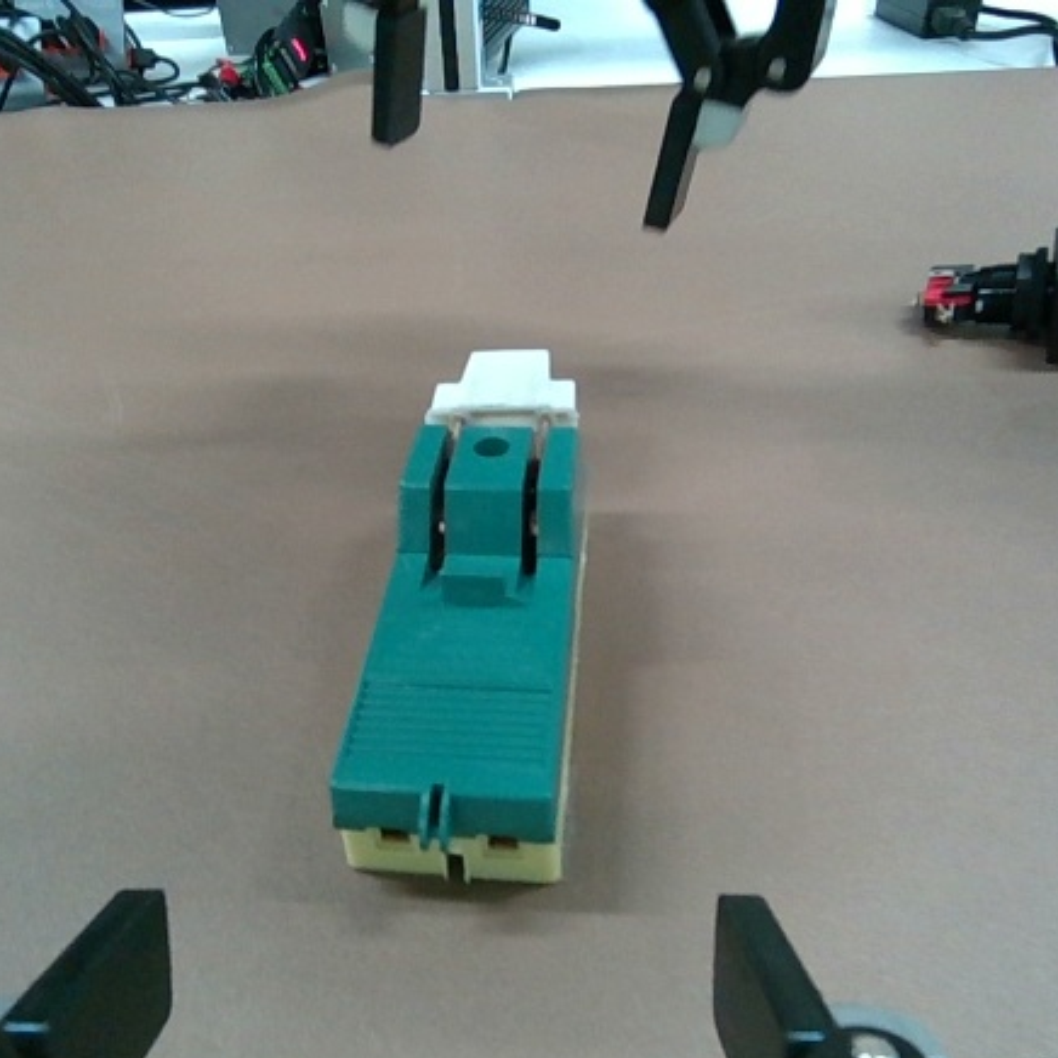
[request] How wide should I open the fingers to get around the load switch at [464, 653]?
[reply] approx. 43 millimeters
